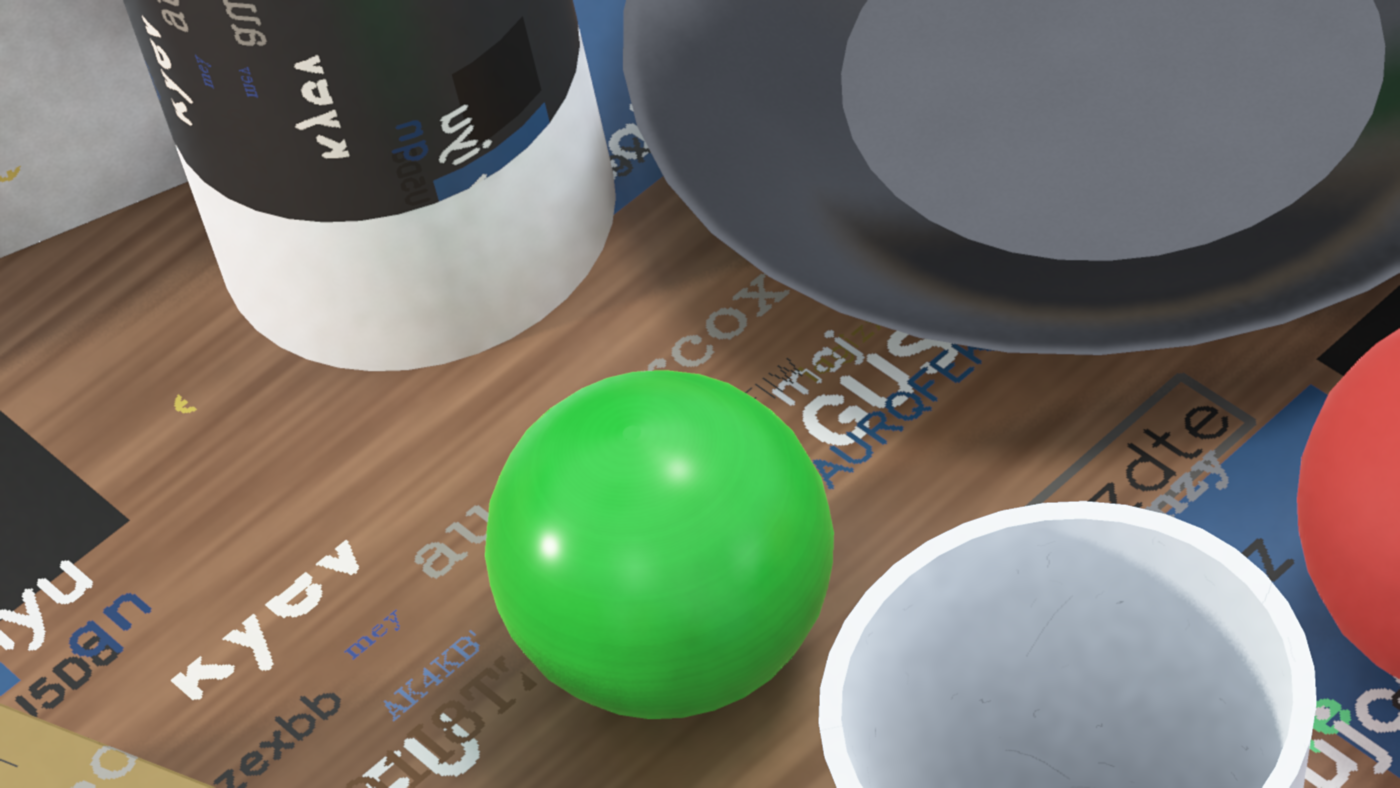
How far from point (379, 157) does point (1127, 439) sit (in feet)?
0.45

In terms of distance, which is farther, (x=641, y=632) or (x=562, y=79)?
(x=562, y=79)

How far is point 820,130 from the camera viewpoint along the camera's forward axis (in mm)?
699

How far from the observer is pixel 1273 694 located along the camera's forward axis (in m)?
0.52

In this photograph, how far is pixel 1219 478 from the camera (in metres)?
0.64

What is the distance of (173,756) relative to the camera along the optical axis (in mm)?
635

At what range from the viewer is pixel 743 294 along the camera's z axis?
0.68m

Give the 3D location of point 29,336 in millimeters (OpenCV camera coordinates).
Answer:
(-126, -11, 704)

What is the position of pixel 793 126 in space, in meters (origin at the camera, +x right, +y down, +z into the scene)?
(0.017, -0.050, 0.698)

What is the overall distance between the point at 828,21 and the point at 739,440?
14.9cm

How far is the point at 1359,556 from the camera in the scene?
573mm

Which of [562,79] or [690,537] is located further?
[562,79]

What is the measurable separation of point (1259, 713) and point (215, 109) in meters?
0.22

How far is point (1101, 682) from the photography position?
1.790ft

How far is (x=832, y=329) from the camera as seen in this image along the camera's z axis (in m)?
0.68

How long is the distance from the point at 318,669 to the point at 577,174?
0.340ft

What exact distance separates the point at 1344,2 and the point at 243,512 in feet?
0.74

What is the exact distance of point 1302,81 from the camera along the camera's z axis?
2.273ft

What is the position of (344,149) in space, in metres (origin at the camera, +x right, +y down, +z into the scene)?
(-0.061, -0.042, 0.641)
